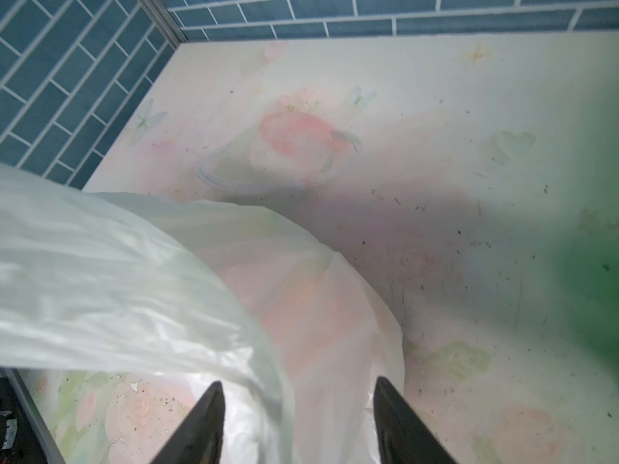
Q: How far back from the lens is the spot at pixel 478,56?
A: 35.5cm
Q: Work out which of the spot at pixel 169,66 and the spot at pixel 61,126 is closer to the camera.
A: the spot at pixel 61,126
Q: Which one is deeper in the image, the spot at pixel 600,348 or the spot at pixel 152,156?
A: the spot at pixel 152,156
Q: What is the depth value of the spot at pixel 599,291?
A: 22.6cm
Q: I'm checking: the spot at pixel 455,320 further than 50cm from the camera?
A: no
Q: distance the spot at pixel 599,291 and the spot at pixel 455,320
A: 10.9cm
